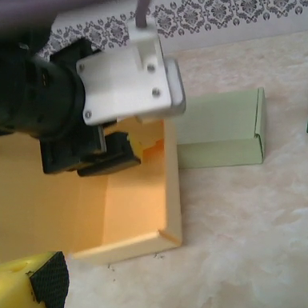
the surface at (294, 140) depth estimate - 374 mm.
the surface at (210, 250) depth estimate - 307 mm.
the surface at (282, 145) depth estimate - 376 mm.
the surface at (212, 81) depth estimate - 549 mm.
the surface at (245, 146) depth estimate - 353 mm.
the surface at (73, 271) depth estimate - 352 mm.
